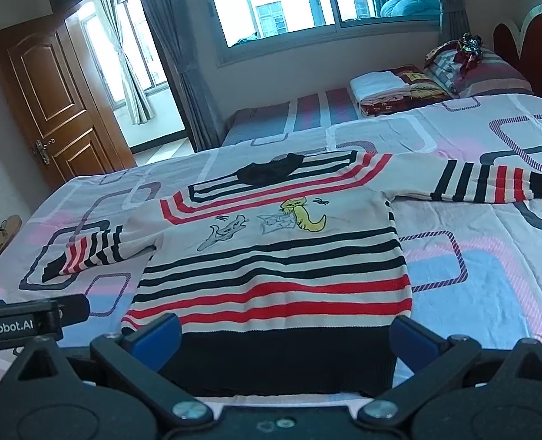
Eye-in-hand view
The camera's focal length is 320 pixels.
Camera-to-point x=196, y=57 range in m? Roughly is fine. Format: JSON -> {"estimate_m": 2.0}
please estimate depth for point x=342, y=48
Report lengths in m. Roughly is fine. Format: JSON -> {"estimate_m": 2.0}
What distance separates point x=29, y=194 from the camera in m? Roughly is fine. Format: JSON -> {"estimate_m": 1.8}
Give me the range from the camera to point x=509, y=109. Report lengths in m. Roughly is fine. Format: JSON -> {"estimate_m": 0.7}
